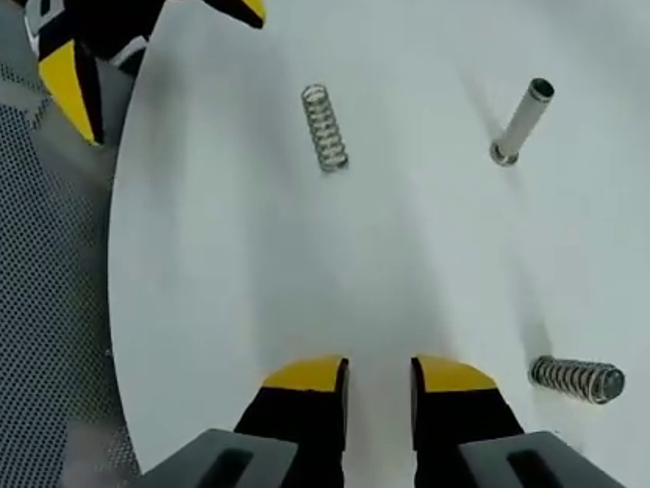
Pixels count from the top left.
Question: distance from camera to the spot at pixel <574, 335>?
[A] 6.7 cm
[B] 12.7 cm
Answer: [B]

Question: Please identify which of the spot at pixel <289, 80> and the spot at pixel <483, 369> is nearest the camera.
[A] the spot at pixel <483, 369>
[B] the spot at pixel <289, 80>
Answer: [A]

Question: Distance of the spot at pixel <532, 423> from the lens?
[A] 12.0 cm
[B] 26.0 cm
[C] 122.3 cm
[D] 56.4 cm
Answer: [A]

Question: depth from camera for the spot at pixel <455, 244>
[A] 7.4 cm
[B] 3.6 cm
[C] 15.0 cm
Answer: [C]

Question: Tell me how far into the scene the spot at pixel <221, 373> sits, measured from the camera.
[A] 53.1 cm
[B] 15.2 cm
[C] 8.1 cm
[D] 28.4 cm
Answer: [B]

